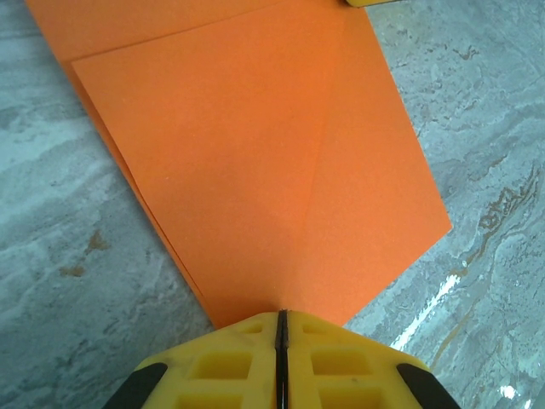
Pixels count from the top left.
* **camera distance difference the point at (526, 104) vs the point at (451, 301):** 3 cm
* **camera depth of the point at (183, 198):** 8 cm
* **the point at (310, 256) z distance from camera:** 10 cm
